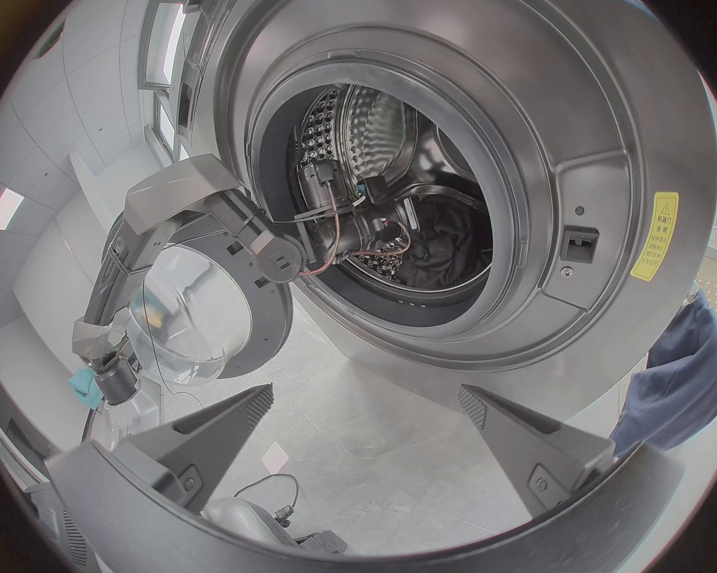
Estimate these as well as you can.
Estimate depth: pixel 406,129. Approx. 31 centimetres.
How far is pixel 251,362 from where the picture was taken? Approx. 43 centimetres.
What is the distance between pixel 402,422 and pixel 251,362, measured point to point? Approx. 41 centimetres.
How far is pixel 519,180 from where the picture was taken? Approx. 8 centimetres.
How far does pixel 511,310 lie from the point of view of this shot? Approx. 14 centimetres.
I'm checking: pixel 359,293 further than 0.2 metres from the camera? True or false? True.
